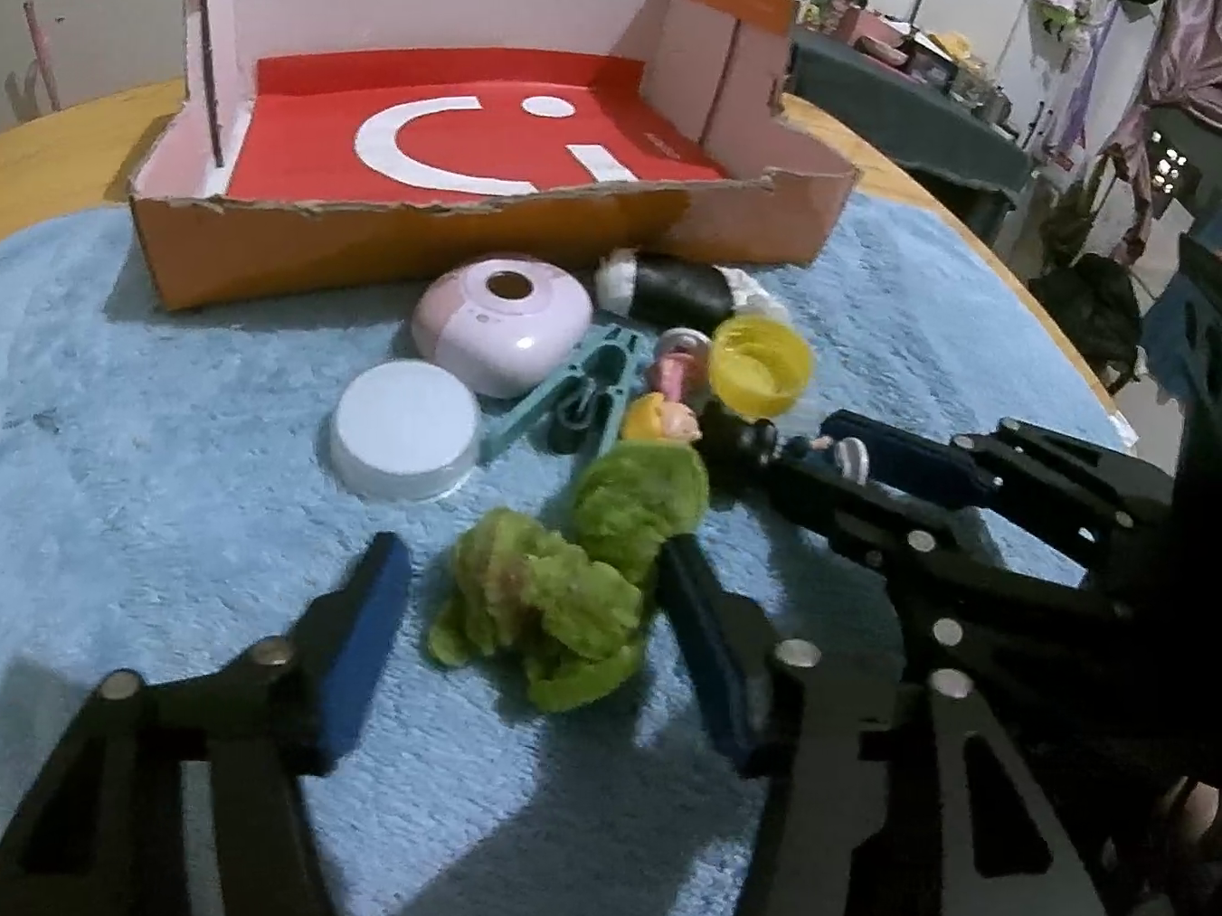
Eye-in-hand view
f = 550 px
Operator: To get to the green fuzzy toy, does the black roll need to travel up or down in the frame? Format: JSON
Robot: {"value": "down"}
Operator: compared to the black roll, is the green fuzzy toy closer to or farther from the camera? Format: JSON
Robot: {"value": "closer"}
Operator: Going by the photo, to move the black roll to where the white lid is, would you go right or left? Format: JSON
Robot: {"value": "left"}
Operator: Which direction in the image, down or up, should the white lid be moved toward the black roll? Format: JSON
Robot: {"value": "up"}
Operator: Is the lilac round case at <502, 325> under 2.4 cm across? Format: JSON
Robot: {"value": false}
